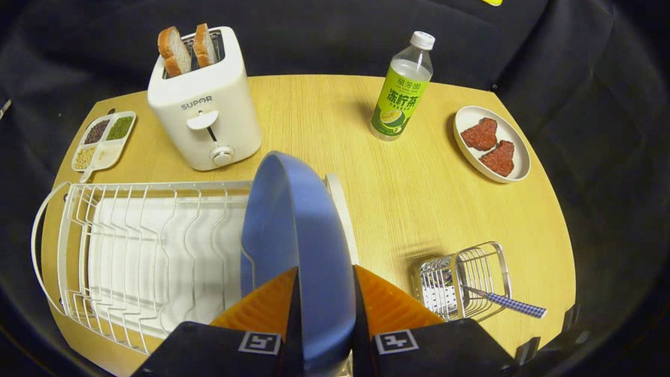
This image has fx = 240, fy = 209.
Is the dish rack near (144,262) nearer the camera than the spot at pixel (456,239) is? True or false?
Answer: True.
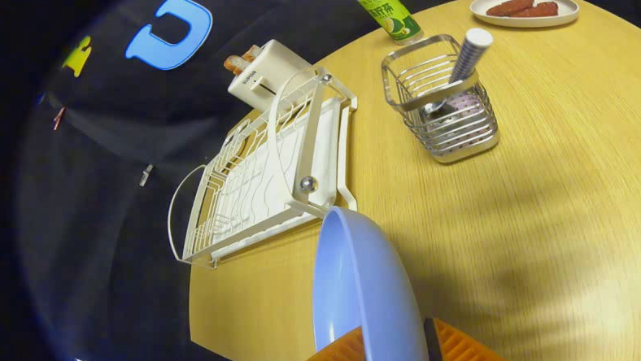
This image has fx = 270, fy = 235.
Is the wooden table near (596,184) nearer the camera than the dish rack near (263,175) is? True or false?
Answer: True.
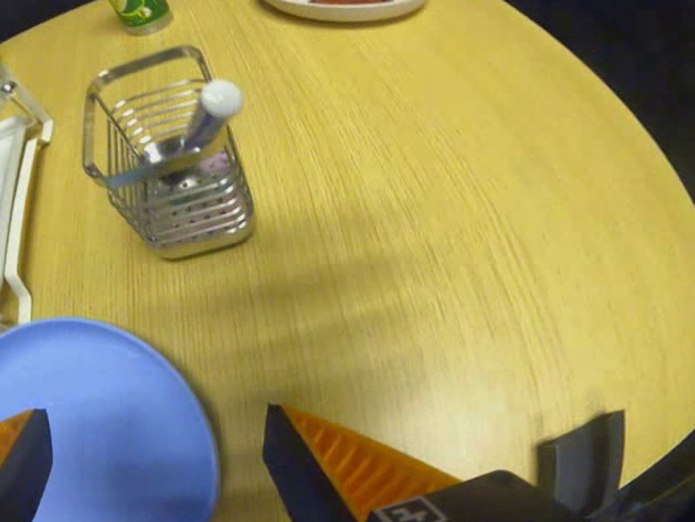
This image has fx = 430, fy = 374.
Is the spot at pixel (46,94) nearer the camera than the blue plate near (95,449) is? True or false?
Answer: False.
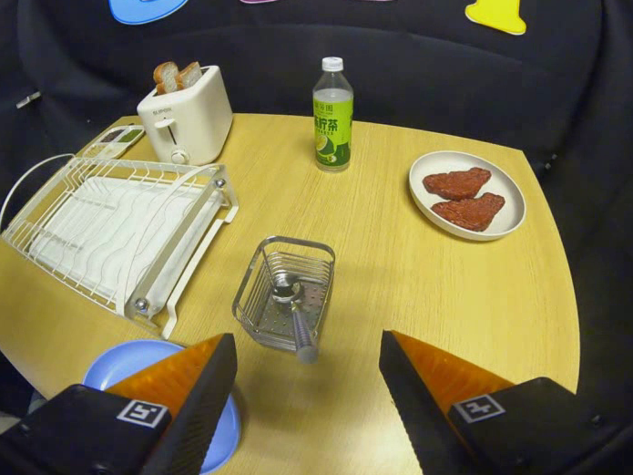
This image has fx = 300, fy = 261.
Is the spot at pixel (357,362) nearer the camera than the spot at pixel (301,438) is? True or false?
Answer: False.
